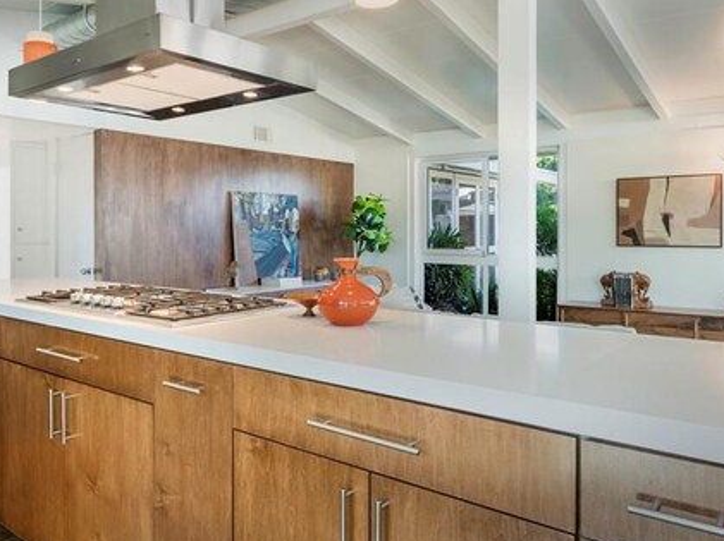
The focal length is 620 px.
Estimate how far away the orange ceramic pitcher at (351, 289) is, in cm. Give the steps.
Endpoints: (357, 258), (330, 323)
Physical size ~ 21.8 cm
Size in pixels = sqrt((357 - 330)**2 + (323 - 258)**2) = 70 px
Distance = focal length * physical size / size in pixels = 620 * 21.8 / 70 = 193.1 cm
